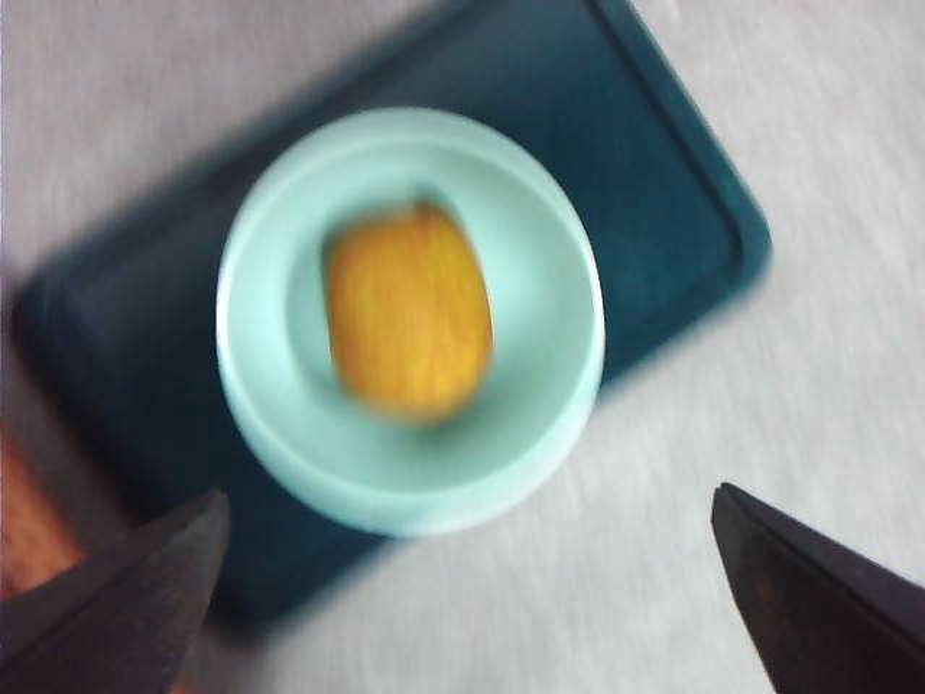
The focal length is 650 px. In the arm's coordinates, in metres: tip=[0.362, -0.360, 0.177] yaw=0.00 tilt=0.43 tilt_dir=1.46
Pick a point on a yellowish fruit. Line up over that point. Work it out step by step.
Yellowish fruit: at (408, 310)
Going straight down, the gripper lands at: (461, 452)
Offset right in the picture ~ -0.018 m
Offset up in the picture ~ 0.050 m
Picture right, in the arm's axes = (cos(yaw), sin(yaw)) = (cos(0.00), sin(0.00)) = (1.000, 0.000)
Picture up, in the arm's axes = (-sin(yaw), cos(yaw)) = (0.000, 1.000)
Move = offset right * picture right + offset up * picture up = -0.018 * (1.000, 0.000) + 0.050 * (0.000, 1.000) = (-0.018, 0.050) m
Target = tip + move = (0.362, -0.360) + (-0.018, 0.050) = (0.344, -0.310) m
Distance to move = sqrt((-0.018)**2 + 0.050**2) = 0.053 m
Lined up already (within 0.02 m)? 0.053 >= 0.02, so no
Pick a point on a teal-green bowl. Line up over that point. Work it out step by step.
Teal-green bowl: at (535, 289)
Going straight down, the gripper lands at: (461, 452)
Offset right in the picture ~ 0.029 m
Offset up in the picture ~ 0.061 m
Picture right, in the arm's axes = (cos(yaw), sin(yaw)) = (cos(0.00), sin(0.00)) = (1.000, 0.000)
Picture up, in the arm's axes = (-sin(yaw), cos(yaw)) = (0.000, 1.000)
Move = offset right * picture right + offset up * picture up = 0.029 * (1.000, 0.000) + 0.061 * (0.000, 1.000) = (0.029, 0.061) m
Target = tip + move = (0.362, -0.360) + (0.029, 0.061) = (0.391, -0.299) m
Distance to move = sqrt(0.029**2 + 0.061**2) = 0.068 m
Lined up already (within 0.02 m)? 0.068 >= 0.02, so no
